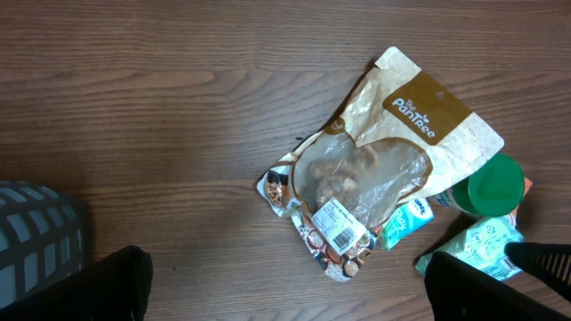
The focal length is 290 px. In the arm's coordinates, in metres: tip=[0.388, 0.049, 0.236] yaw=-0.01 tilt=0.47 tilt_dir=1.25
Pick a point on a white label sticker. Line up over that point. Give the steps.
White label sticker: pixel (342, 230)
Spot straight below the gripper: (253, 188)
Error right in the picture ≈ 0.087 m
Error up in the picture ≈ -0.037 m
Picture right, in the arm's axes = (cos(yaw), sin(yaw)) = (cos(-0.01), sin(-0.01)) = (1.000, -0.010)
Picture up, in the arm's axes = (-sin(yaw), cos(yaw)) = (0.010, 1.000)
Move = error right × picture right + error up × picture up = 0.087 × (1.000, -0.010) + (-0.037) × (0.010, 1.000) = (0.087, -0.038) m
Target = tip + move = (0.388, 0.049) + (0.087, -0.038) = (0.475, 0.011) m
Length of the move = √(0.087² + (-0.038)²) = 0.095 m
Lined up already (within 0.02 m)? 0.095 ≥ 0.02, so no
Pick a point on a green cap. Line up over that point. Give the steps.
Green cap: pixel (488, 193)
Spot straight below the gripper: (253, 188)
Error right in the picture ≈ 0.231 m
Error up in the picture ≈ 0.002 m
Picture right, in the arm's axes = (cos(yaw), sin(yaw)) = (cos(-0.01), sin(-0.01)) = (1.000, -0.010)
Picture up, in the arm's axes = (-sin(yaw), cos(yaw)) = (0.010, 1.000)
Move = error right × picture right + error up × picture up = 0.231 × (1.000, -0.010) + 0.002 × (0.010, 1.000) = (0.231, 0.000) m
Target = tip + move = (0.388, 0.049) + (0.231, 0.000) = (0.619, 0.049) m
Length of the move = √(0.231² + 0.000²) = 0.231 m
Lined up already (within 0.02 m)? 0.231 ≥ 0.02, so no
